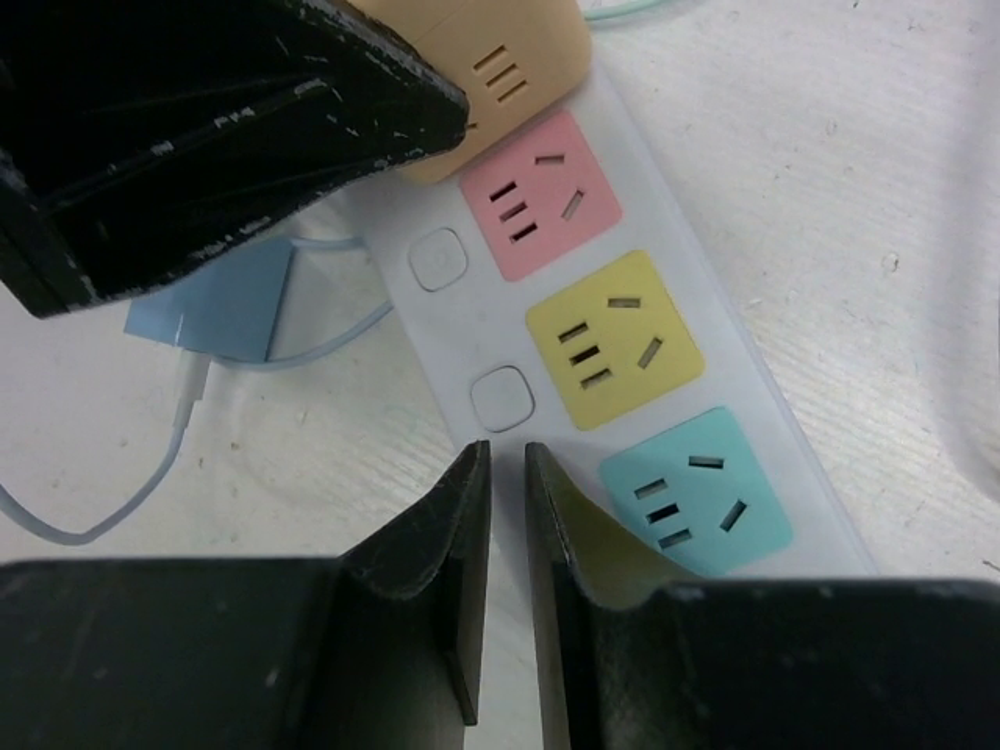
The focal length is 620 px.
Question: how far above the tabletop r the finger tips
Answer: Around 37 mm

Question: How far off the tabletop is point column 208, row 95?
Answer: Around 107 mm

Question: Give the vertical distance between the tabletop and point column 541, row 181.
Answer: Around 37 mm

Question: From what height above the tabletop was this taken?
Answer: Around 181 mm

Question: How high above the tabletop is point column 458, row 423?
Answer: Around 32 mm

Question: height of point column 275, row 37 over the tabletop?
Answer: Around 106 mm

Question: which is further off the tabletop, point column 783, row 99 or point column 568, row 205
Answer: Point column 568, row 205

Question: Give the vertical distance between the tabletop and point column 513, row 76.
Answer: Around 57 mm

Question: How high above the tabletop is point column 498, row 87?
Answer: Around 57 mm

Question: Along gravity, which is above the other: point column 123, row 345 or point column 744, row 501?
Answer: Point column 744, row 501

